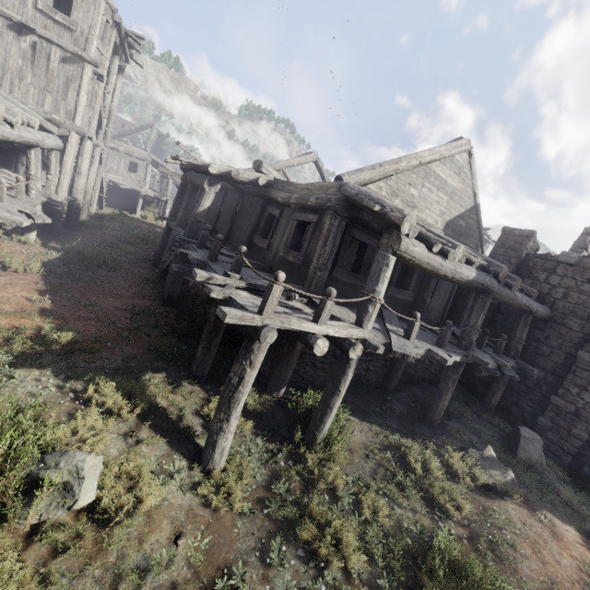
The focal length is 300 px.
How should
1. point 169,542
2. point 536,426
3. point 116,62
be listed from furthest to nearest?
1. point 116,62
2. point 536,426
3. point 169,542

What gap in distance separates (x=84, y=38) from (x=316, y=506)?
60.2ft

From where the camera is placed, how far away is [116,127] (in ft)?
238

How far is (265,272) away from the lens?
30.0 ft

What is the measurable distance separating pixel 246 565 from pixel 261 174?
10987 millimetres

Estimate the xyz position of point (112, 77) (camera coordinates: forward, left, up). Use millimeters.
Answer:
(16203, 10051, 11924)

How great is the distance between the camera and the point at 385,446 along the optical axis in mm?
7684

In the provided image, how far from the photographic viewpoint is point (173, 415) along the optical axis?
5629mm

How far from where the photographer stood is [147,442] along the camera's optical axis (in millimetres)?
5035

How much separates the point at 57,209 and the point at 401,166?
1300 centimetres

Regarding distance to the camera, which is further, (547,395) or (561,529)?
(547,395)

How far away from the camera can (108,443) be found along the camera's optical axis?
15.2ft

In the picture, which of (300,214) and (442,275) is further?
(300,214)

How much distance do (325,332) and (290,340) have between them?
265 cm

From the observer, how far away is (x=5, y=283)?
806 centimetres

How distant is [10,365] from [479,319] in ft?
36.0

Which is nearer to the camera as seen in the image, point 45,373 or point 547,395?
point 45,373

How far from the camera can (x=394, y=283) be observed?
962 centimetres

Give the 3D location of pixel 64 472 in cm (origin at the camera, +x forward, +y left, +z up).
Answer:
(355, 277, -213)

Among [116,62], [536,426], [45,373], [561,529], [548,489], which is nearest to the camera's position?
[45,373]

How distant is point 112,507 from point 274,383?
15.1 feet

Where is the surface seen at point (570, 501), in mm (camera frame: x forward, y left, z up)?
(7504, -7000, -5241)

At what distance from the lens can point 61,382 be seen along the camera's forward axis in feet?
17.3
